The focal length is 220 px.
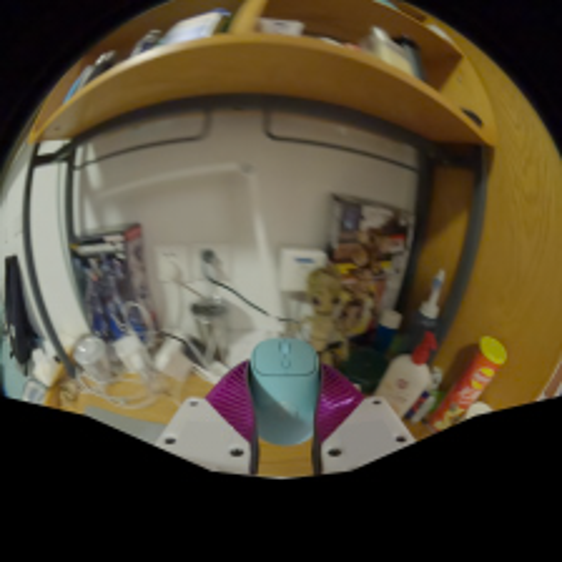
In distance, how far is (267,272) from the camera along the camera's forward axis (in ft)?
1.312

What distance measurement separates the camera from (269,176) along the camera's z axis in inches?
16.08

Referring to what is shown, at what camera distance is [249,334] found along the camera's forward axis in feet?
1.749

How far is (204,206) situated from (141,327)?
31.1 centimetres

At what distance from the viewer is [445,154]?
294 millimetres

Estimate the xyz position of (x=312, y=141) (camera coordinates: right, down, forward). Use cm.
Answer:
(4.6, -20.7, 27.9)

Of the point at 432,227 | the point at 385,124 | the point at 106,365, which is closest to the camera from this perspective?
the point at 385,124

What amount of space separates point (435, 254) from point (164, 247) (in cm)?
63.0

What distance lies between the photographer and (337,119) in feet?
0.855

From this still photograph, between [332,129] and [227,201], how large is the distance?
274mm

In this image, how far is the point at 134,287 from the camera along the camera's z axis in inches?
15.23

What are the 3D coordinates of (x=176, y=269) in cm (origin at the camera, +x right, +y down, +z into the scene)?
(-23.1, -2.3, 44.8)

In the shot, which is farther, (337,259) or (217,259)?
(217,259)

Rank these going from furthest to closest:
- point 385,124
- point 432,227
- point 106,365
point 432,227
point 106,365
point 385,124

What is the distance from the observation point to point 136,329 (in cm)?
42.5

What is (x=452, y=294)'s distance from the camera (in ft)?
1.164

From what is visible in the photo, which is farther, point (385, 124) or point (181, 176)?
point (181, 176)

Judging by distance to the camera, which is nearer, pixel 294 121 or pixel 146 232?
pixel 294 121

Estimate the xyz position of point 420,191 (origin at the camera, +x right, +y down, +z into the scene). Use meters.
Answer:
(0.339, -0.216, 0.425)

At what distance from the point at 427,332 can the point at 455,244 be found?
0.798 ft

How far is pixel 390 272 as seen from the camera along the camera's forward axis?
1.490ft

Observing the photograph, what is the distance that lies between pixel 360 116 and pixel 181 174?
31.3cm

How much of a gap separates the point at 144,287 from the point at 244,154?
366 millimetres
